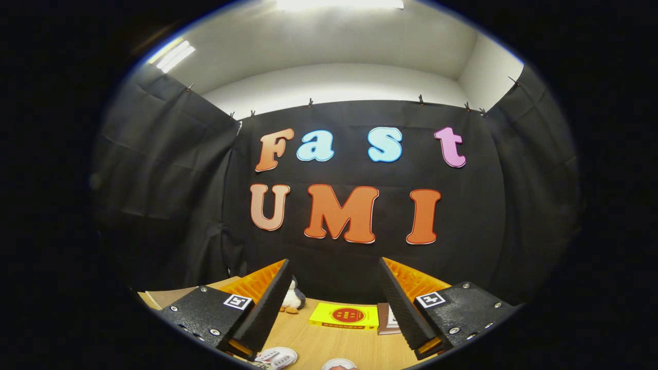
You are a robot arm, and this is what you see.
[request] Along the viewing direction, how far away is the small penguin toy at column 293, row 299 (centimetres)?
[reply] Around 53.1 centimetres
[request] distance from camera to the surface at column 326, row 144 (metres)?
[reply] Around 0.965 metres
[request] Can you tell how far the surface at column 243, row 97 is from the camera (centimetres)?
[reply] Around 166.6 centimetres
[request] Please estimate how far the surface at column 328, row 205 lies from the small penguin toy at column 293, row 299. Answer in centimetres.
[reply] Around 55.1 centimetres
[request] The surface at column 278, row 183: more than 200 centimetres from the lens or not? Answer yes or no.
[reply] No
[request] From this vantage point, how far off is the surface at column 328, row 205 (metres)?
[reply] Around 0.866 metres
